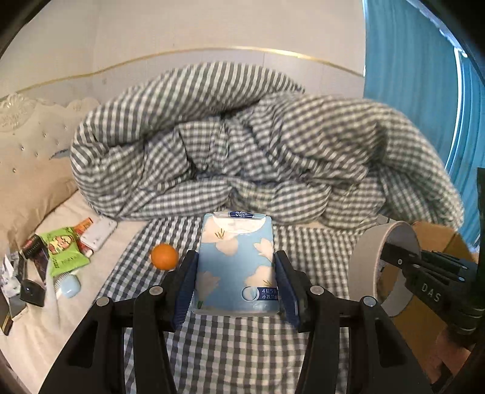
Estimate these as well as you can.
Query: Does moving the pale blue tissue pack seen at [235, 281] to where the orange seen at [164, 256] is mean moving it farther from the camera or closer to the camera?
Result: Farther.
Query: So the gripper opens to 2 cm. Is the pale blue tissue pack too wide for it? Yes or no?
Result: Yes.
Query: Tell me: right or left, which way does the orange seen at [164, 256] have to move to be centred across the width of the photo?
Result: Right.
